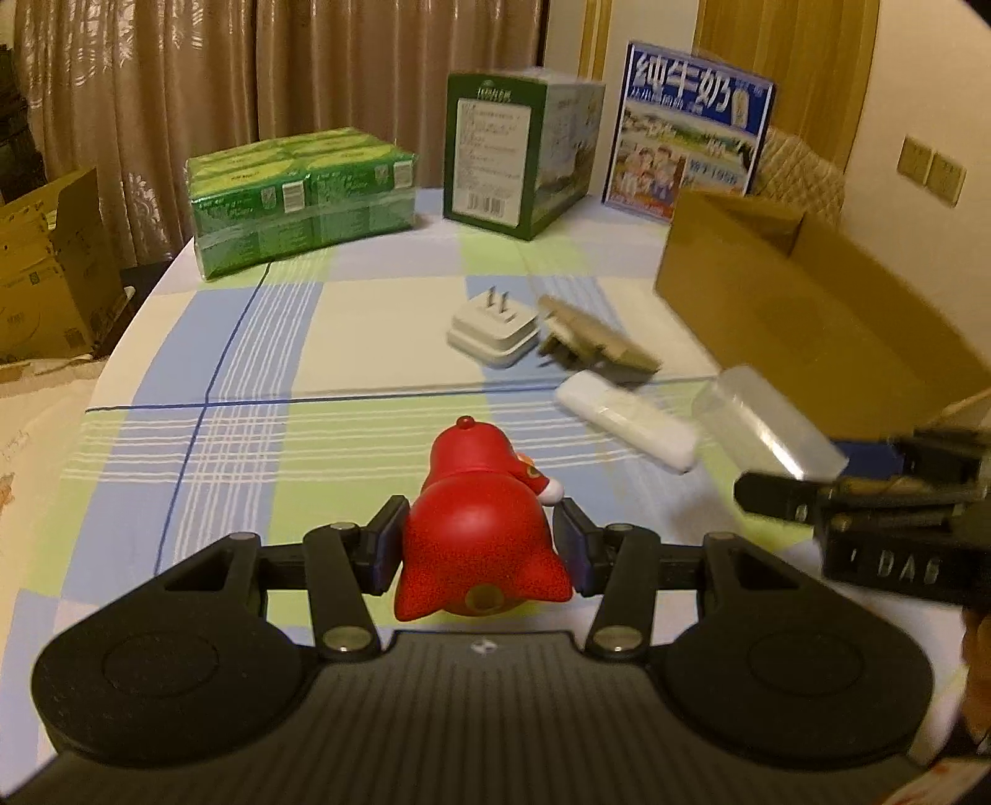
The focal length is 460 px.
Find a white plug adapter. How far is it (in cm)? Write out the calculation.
Pixel: (493, 328)
Edge pixels: (460, 308), (533, 347)
Size in pixels = sqrt((533 - 460)**2 + (347 - 308)**2) = 83 px
True size ~ 6.8 cm
Depth = focal length * true size / size in pixels = 460 * 6.8 / 83 = 37.7 cm
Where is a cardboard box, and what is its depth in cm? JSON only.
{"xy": [768, 286], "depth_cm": 31.3}
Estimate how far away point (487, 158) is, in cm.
50.1
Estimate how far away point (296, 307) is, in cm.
40.9
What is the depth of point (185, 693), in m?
0.041
